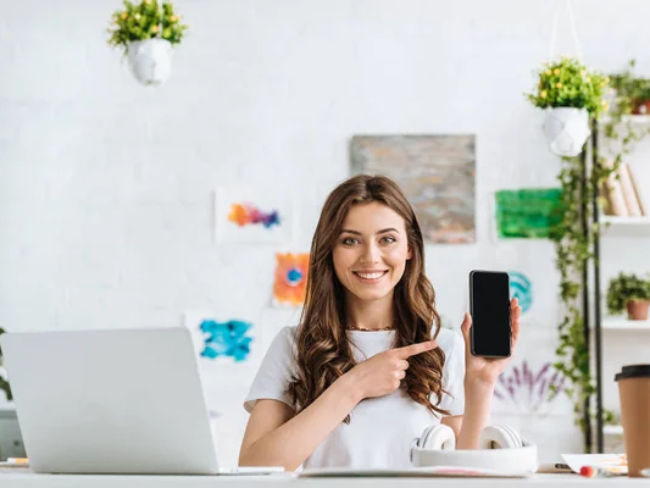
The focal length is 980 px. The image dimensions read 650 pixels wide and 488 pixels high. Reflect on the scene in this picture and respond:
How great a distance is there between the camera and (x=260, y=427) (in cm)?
188

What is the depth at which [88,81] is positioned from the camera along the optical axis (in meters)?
3.86

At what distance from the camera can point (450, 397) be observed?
1.98 meters

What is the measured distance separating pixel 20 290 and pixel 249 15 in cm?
140

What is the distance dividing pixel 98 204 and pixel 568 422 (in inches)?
78.0

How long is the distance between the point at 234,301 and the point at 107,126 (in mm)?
852

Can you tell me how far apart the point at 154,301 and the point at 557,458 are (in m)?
1.65

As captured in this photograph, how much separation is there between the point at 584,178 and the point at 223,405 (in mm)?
1607

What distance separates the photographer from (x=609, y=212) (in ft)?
11.8

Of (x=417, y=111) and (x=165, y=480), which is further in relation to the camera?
(x=417, y=111)

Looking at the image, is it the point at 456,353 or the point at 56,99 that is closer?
the point at 456,353

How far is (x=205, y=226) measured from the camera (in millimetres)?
3793

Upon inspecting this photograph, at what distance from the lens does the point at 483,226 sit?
374 centimetres

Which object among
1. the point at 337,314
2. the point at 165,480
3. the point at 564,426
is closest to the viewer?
the point at 165,480

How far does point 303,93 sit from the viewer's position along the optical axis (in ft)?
12.6

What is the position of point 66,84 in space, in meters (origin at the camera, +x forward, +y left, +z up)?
(3.86, 1.02, 0.63)

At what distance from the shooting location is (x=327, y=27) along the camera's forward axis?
3859 mm

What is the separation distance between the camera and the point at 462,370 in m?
2.05

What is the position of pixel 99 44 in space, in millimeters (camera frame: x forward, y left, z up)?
(3883, 895, 791)

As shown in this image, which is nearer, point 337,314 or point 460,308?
point 337,314

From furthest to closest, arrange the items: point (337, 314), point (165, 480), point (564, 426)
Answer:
point (564, 426)
point (337, 314)
point (165, 480)

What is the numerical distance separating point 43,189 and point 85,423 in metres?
2.77

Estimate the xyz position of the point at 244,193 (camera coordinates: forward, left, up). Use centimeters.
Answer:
(379, 31, 20)
